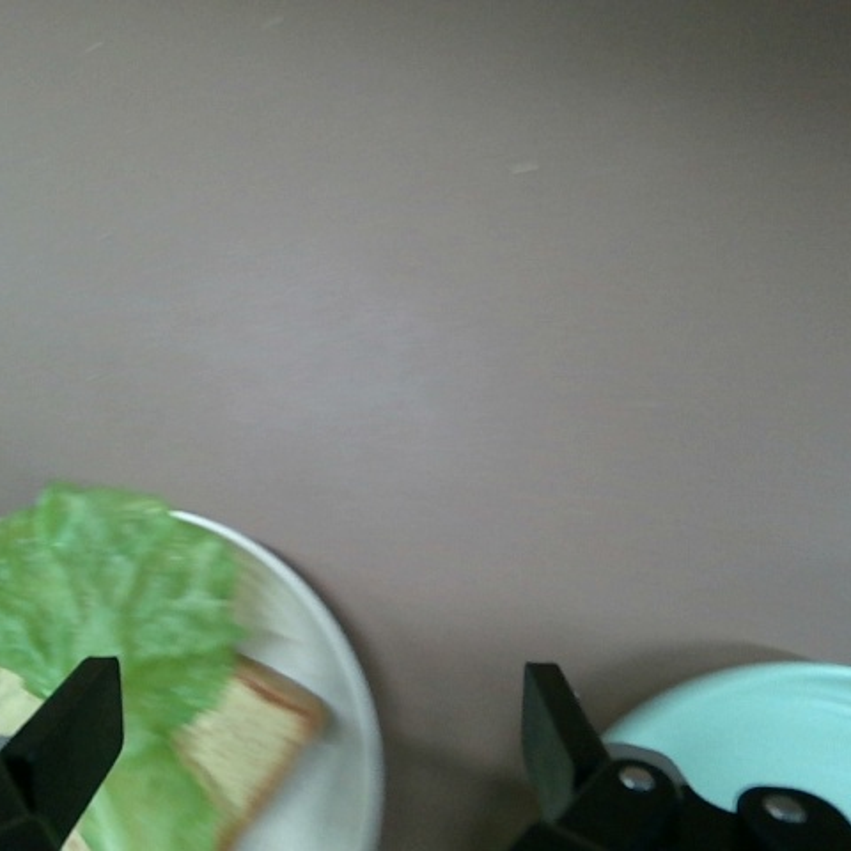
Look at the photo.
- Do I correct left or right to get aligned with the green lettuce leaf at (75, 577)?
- Left, as far as I can tell.
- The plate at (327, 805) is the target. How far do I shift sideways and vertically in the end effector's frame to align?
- It's 0.006 meters left and 0.099 meters down in the gripper's frame.
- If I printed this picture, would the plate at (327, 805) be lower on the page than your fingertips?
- Yes.
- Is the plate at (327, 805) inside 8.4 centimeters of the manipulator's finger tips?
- no
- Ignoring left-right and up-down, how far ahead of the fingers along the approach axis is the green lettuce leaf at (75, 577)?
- Roughly 0.080 meters ahead of the tips.
